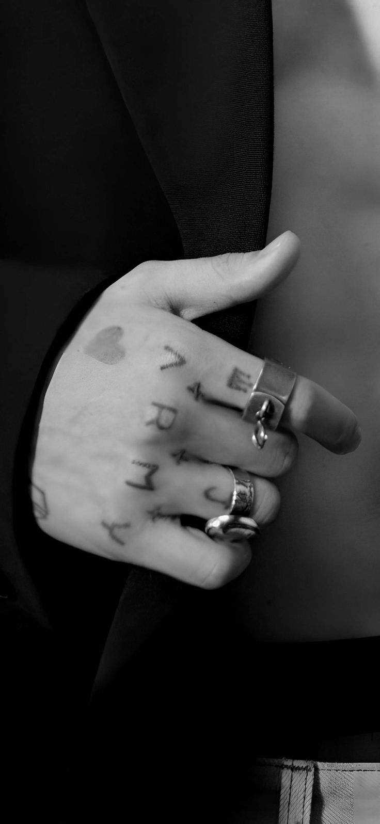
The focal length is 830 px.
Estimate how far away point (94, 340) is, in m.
0.250
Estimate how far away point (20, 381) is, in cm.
25.7
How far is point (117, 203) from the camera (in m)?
0.286
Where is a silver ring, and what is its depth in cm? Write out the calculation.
Location: (269, 399)
Edge pixels: (255, 445), (280, 364)
Span in pixels = sqrt((280 - 255)^2 + (445 - 364)^2) = 85 px
Physical span ≈ 2.5 cm
Depth = focal length * physical span / span in pixels = 830 * 2.5 / 85 = 24.4 cm
